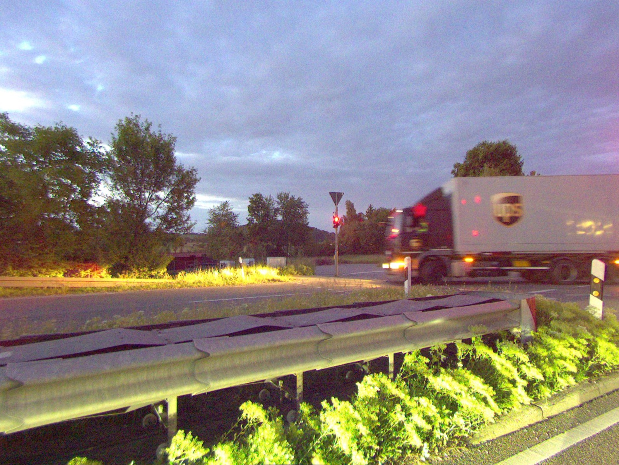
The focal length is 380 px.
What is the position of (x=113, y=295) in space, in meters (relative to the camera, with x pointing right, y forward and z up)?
(-6.22, 11.70, -1.90)

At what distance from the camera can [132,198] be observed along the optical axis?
15.1 meters

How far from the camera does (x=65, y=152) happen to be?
13975 mm

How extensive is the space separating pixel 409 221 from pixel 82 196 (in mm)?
14411

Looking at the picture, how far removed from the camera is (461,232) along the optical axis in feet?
49.7

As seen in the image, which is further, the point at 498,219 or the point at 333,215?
the point at 333,215

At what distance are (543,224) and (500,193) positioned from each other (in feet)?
6.25

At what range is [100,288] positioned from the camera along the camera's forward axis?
12.7 m

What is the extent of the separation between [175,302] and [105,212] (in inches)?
386

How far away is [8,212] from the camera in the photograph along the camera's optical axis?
51.5ft

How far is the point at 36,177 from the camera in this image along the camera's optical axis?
13.5m

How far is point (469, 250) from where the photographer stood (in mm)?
14908

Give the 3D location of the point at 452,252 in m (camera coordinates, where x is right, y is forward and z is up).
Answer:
(5.46, 14.92, -0.75)

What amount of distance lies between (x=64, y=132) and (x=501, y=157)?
126ft

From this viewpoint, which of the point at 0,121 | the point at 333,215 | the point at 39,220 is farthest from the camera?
the point at 333,215

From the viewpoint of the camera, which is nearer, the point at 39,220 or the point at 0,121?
the point at 0,121

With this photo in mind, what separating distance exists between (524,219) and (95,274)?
1742cm

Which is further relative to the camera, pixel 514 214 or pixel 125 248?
pixel 125 248

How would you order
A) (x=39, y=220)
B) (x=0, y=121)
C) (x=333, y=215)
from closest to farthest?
(x=0, y=121), (x=39, y=220), (x=333, y=215)

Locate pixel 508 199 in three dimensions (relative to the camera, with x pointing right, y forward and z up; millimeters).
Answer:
(7590, 15016, 1208)

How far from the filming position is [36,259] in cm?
1440

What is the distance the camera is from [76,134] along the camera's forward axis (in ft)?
44.8

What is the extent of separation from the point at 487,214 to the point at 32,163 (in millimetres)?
17418
